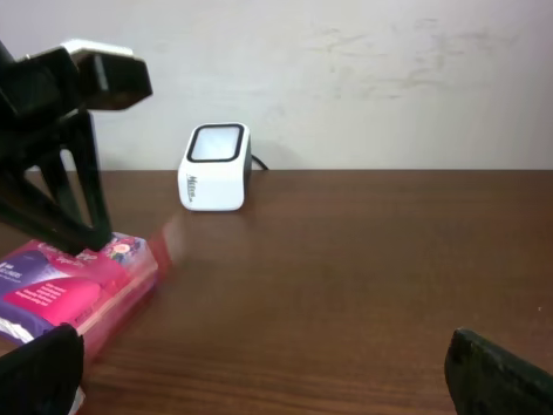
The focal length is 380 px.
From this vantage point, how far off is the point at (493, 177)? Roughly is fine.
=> 57 centimetres
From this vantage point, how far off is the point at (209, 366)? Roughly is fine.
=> 30 centimetres
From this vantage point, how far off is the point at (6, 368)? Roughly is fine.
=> 7 centimetres
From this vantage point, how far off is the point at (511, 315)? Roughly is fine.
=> 33 centimetres
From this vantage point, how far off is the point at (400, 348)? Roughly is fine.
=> 30 centimetres
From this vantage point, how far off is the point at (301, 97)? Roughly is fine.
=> 58 centimetres
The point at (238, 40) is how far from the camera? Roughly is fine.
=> 56 centimetres
